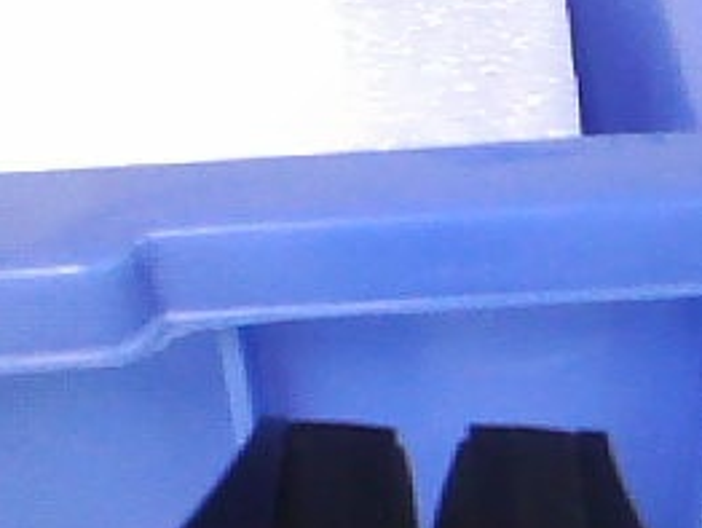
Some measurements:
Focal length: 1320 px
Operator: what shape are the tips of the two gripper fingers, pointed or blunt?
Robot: blunt, flat-ended
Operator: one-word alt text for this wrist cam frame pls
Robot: Bin
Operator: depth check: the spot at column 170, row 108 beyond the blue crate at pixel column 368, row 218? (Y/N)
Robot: Y
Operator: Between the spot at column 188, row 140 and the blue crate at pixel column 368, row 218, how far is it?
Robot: 8.1 inches
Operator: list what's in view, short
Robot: blue plastic bin, white surface, two black gripper fingers
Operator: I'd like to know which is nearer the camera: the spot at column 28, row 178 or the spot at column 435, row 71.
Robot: the spot at column 28, row 178
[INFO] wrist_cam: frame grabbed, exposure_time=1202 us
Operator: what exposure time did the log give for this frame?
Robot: The log gives an exposure time of 1202 us.
